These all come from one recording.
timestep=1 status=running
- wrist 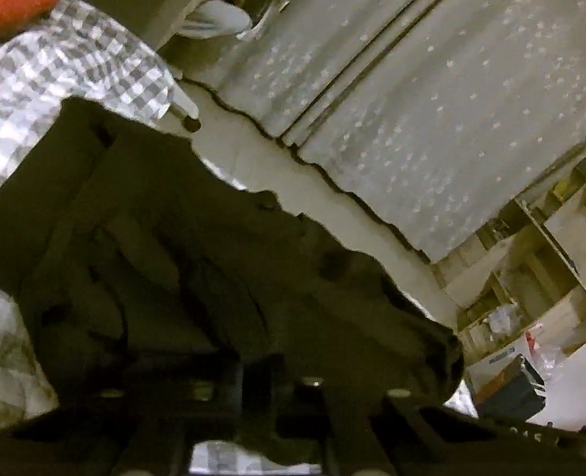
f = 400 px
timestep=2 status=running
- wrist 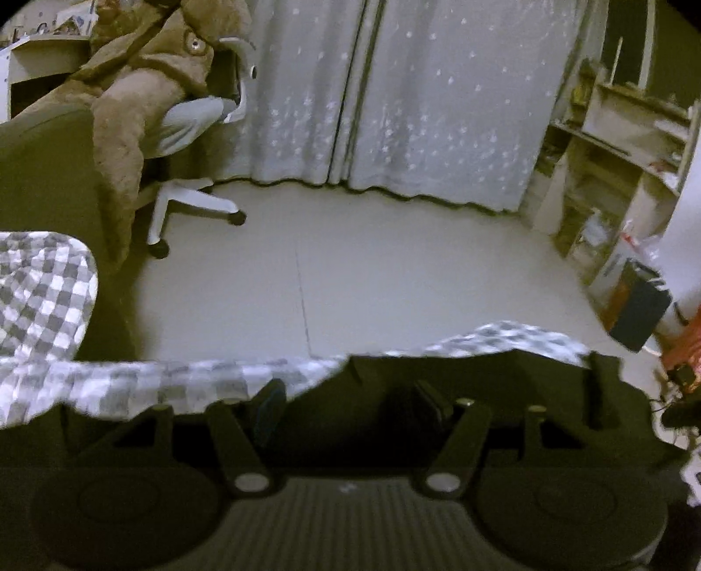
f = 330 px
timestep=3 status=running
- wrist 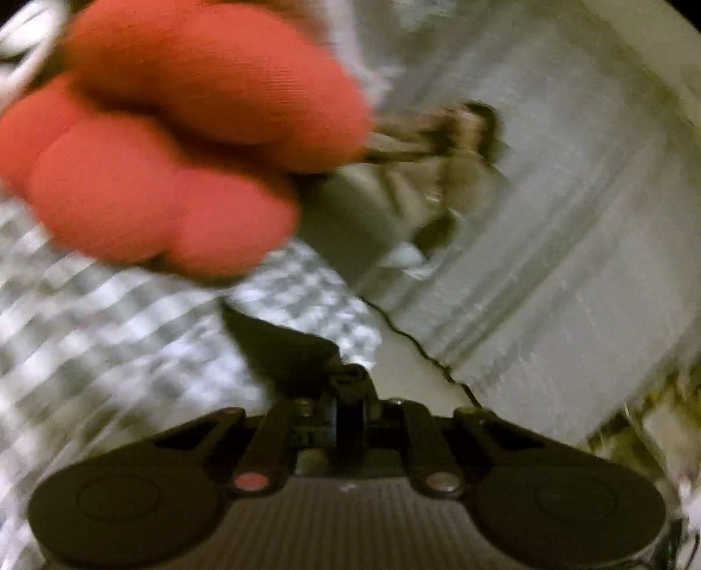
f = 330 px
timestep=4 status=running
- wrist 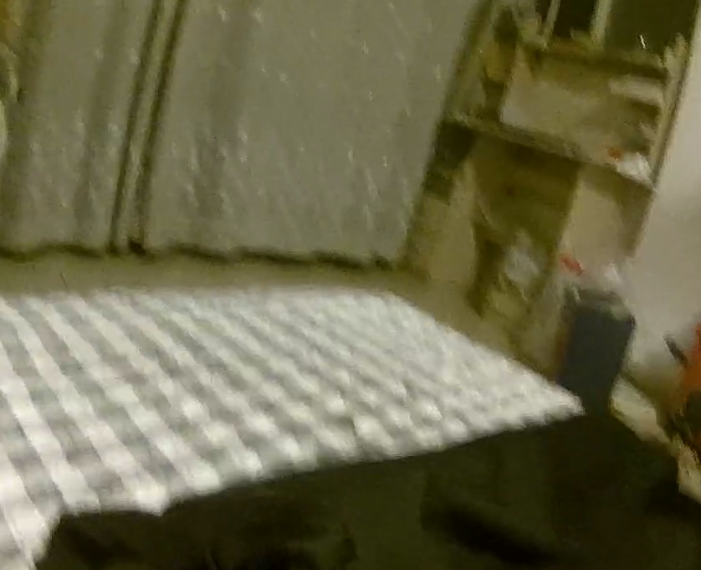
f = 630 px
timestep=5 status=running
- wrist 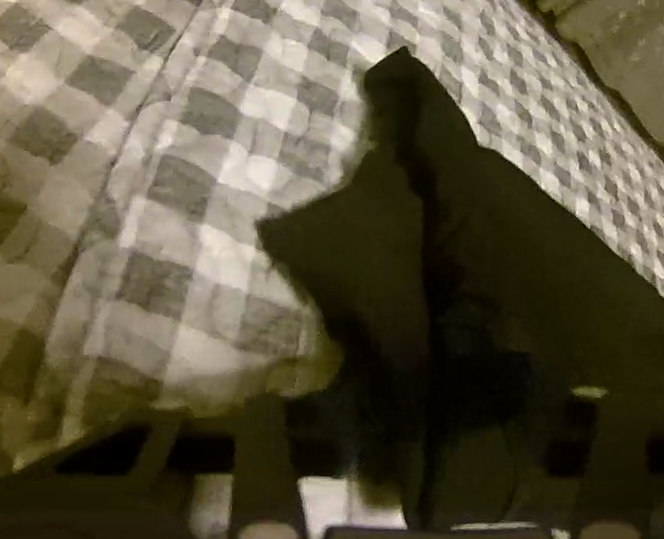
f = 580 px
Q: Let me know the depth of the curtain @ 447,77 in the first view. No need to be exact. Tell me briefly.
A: Close to 1.7 m.
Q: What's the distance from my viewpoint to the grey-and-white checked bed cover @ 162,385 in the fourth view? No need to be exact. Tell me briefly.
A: Somewhere near 0.4 m.
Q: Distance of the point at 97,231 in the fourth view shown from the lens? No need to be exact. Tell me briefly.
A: 1.8 m from the camera.
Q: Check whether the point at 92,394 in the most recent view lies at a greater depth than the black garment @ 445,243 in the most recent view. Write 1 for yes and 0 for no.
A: 0
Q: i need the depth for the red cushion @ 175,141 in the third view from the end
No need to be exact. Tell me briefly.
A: About 0.2 m from the camera.
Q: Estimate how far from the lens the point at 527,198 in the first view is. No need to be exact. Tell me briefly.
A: Maybe 2.1 m.
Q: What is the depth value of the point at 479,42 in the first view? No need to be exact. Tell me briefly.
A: 1.6 m, roughly.
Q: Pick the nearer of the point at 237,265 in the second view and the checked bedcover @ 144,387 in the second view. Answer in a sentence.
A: It looks like the checked bedcover @ 144,387 in the second view is nearer.
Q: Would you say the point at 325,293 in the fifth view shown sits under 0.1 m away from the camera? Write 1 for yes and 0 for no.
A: 0
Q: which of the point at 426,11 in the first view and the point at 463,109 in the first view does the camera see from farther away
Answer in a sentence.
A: The more distant is the point at 463,109 in the first view.
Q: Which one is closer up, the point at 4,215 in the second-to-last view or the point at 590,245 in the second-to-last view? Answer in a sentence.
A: The point at 4,215 in the second-to-last view is closer.
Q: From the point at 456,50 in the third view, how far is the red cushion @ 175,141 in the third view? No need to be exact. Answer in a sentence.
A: It comes to 1.8 m.
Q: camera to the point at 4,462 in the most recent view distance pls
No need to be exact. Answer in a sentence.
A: It's 0.1 m away.
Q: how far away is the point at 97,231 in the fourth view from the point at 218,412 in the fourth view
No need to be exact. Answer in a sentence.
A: It comes to 1.7 m.
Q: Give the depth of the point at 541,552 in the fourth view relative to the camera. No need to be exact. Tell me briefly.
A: Approximately 0.3 m.
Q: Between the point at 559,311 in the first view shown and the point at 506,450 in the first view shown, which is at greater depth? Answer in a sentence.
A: The point at 559,311 in the first view shown is more distant.
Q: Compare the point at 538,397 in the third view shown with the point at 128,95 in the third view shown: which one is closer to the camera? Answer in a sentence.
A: That would be the point at 128,95 in the third view shown.
